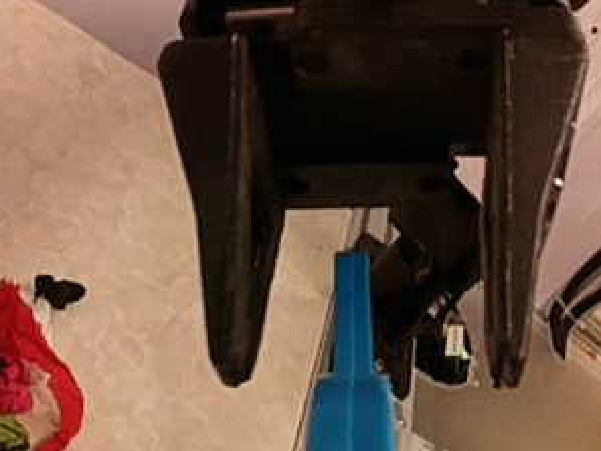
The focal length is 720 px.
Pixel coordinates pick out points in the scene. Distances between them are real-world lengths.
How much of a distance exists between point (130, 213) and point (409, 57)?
39.4 centimetres

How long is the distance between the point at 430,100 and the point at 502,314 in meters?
0.062

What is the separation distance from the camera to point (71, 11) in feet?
2.505

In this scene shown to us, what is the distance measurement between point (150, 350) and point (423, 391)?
0.245m

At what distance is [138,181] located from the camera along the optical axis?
56.6cm

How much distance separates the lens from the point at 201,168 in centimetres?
15.3

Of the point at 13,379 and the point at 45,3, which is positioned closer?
the point at 13,379

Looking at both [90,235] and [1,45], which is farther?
[1,45]

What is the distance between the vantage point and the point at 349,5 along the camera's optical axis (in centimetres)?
16.6

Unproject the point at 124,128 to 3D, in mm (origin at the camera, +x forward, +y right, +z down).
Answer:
(611, -153, -87)

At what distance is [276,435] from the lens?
0.446 m

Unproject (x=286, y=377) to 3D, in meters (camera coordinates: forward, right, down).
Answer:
(0.494, -0.010, 0.106)

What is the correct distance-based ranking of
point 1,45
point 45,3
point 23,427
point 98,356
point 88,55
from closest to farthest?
point 23,427 < point 98,356 < point 1,45 < point 88,55 < point 45,3

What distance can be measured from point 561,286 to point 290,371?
461 millimetres

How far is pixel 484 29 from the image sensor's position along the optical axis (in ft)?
0.520

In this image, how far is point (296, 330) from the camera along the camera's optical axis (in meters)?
0.541

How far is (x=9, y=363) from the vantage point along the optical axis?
325 mm

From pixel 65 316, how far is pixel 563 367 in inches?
22.92

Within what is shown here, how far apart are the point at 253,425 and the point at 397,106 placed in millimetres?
314

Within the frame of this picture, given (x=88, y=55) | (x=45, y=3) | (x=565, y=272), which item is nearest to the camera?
(x=88, y=55)

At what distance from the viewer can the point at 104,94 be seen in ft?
2.071

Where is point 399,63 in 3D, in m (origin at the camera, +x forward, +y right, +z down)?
(0.167, 0.023, -0.039)

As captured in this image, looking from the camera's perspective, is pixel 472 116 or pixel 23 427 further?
pixel 23 427
